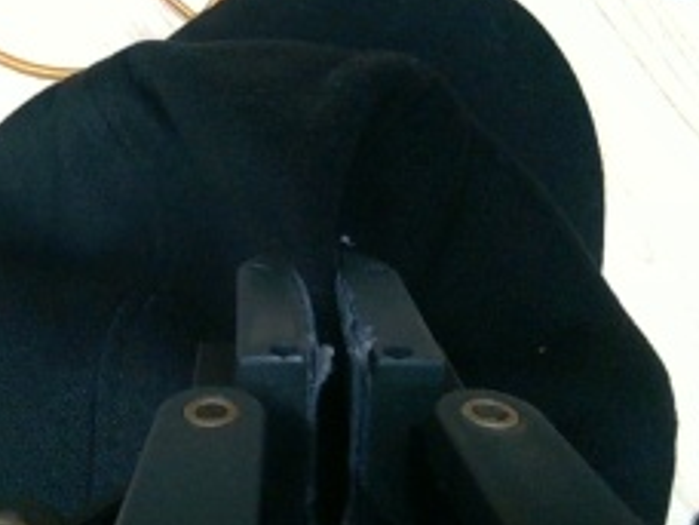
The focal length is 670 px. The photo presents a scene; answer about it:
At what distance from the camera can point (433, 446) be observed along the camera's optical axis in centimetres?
7.5

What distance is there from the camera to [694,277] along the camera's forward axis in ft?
1.171

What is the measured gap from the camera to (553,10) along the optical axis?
0.355 m

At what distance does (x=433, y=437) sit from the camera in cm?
7.5

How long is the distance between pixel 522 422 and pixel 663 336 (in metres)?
0.305

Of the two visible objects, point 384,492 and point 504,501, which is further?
point 384,492

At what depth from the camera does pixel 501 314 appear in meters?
0.155

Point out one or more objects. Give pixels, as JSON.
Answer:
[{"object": "pinched cloth", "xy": [378, 127]}]

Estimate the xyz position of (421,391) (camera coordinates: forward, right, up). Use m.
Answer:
(0.081, 0.008, -0.015)

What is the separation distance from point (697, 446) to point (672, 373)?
0.037 m

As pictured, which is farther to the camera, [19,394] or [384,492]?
[19,394]

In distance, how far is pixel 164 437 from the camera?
67 mm

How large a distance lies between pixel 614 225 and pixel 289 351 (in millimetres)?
304

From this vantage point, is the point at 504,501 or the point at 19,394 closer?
the point at 504,501

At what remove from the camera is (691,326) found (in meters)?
0.354

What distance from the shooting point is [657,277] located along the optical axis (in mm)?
353

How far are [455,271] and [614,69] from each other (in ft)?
0.813

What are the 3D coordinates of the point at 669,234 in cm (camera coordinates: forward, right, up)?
(35.6, 15.5, 1.3)
